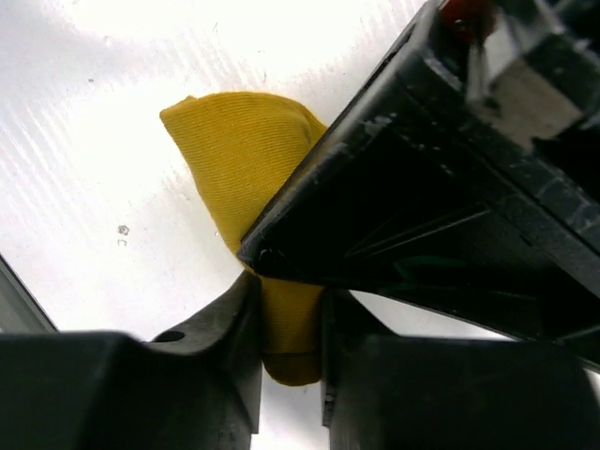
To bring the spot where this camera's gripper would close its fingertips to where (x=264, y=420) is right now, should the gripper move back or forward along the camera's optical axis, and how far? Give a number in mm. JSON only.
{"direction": "forward", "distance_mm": 20}

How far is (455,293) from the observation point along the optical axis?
9.0 cm

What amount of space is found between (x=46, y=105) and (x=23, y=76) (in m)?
0.011

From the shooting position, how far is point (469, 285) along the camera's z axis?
0.089 meters

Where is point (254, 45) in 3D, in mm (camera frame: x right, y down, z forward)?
(-19, -64, 133)

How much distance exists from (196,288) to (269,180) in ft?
0.217

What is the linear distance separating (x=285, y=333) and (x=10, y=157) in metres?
0.118

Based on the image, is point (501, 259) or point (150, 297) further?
point (150, 297)

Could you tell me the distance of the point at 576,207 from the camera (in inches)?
2.01

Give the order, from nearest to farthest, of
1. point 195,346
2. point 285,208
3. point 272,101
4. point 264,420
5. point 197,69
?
1. point 195,346
2. point 285,208
3. point 272,101
4. point 197,69
5. point 264,420

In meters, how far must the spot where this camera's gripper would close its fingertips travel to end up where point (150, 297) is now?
0.060

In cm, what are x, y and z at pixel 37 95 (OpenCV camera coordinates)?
(-9.5, -4.5, 12.9)

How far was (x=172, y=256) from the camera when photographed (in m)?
0.147

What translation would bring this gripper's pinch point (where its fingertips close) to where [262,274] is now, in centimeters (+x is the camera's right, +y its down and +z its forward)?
(-0.8, -0.3, -3.6)

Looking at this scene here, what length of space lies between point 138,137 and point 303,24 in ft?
0.240

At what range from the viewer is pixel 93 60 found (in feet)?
0.420

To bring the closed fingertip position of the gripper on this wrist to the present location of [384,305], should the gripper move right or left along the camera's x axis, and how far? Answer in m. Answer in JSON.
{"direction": "right", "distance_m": 0.039}

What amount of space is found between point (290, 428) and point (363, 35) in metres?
0.172

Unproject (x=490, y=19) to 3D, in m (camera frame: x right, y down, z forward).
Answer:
(0.022, -0.025, 0.044)

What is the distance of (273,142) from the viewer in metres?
0.109

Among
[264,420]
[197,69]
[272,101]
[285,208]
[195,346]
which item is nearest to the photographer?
[195,346]

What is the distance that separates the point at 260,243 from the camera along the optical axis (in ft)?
0.347

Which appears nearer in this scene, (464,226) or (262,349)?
(464,226)

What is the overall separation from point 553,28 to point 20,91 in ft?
0.517

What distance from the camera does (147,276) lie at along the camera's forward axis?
0.148m

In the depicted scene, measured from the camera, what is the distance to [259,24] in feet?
0.431
